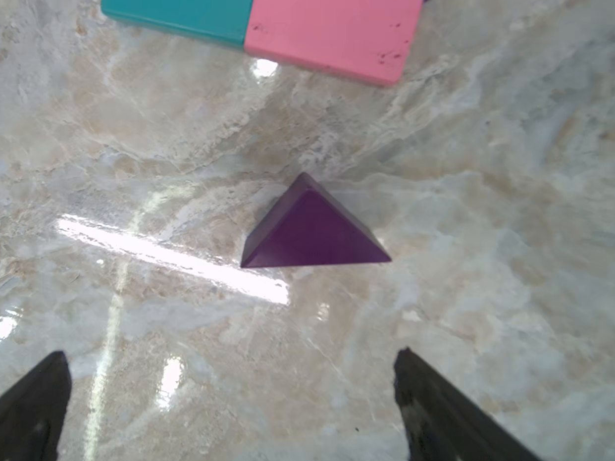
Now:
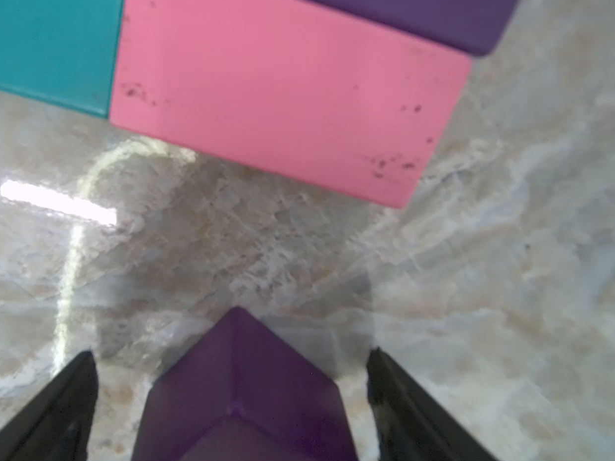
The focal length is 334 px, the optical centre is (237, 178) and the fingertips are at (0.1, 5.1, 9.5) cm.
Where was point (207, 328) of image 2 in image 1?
[283, 191]
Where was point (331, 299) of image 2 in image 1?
[363, 167]
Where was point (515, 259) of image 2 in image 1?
[481, 132]
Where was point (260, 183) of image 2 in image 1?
[316, 89]
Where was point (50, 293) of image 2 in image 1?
[190, 169]
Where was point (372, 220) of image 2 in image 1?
[385, 110]
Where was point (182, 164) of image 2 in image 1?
[272, 81]
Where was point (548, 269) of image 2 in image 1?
[505, 139]
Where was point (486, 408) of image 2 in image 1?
[483, 255]
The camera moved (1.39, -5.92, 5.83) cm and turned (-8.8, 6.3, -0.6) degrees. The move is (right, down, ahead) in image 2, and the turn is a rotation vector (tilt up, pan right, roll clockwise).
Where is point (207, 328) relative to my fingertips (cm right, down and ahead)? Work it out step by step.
Match in image 1: (283, 191)
Lens distortion: small
Without the rotation = (283, 191) rotated by (8.8, -6.3, 0.6) degrees = (246, 140)
Shift in y = 140 - 328 = -188 px
Pixels from centre = 140 - 178 = -38 px
Depth = (focal length · move down - pixels from centre · move ahead) / shift = (334 · (-5.92) - (-38) · 5.83) / (-188) = (-1977.28 - (-221.54)) / (-188) = -1755.74 / (-188) = 9.3 cm
Right of the camera ≈ -0.8 cm
Down from the camera ≈ 3.9 cm
From the fingertips = (right, down, depth) - fingertips = (-0.8, 3.9, 9.3) - (0.1, 5.1, 9.5) = (-0.9, -1.2, -0.2) cm
Is that point where the fingertips would close? maybe
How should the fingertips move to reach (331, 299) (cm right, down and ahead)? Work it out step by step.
Match in image 1: (363, 167)
Lens distortion: small
Without the rotation = (363, 167) rotated by (8.8, -6.3, 0.6) degrees = (325, 117)
Shift in y = 117 - 299 = -182 px
Pixels from centre = 117 - 178 = -61 px
Depth = (focal length · move down - pixels from centre · move ahead) / shift = (334 · (-5.92) - (-61) · 5.83) / (-182) = (-1977.28 - (-355.63)) / (-182) = -1621.65 / (-182) = 8.9 cm
Right of the camera ≈ 2.5 cm
Down from the camera ≈ 3.0 cm
From the fingertips = (right, down, depth) - fingertips = (2.5, 3.0, 8.9) - (0.1, 5.1, 9.5) = (2.4, -2.1, -0.6) cm
Is that point where the fingertips would close? no
